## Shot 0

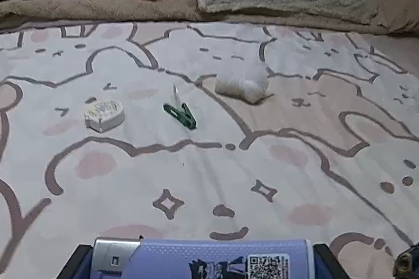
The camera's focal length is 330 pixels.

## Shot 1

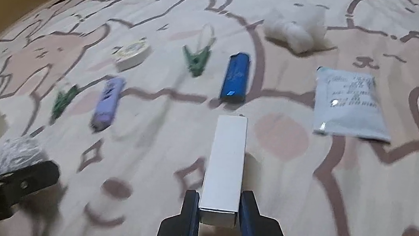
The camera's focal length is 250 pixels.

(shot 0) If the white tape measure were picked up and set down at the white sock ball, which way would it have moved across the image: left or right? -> right
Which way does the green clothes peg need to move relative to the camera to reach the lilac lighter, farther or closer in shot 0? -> closer
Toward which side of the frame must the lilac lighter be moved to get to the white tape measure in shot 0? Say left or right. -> left
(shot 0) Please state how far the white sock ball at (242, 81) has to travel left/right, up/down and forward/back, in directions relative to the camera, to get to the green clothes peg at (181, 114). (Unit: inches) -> 3.4 inches left / 2.4 inches down / 2.5 inches back
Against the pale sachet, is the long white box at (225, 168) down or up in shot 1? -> down
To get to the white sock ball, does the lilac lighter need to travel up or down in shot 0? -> up
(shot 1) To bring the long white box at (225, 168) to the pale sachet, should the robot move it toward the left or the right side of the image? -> right
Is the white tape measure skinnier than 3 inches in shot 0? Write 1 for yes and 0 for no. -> 1
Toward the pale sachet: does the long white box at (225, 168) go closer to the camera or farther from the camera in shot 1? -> farther
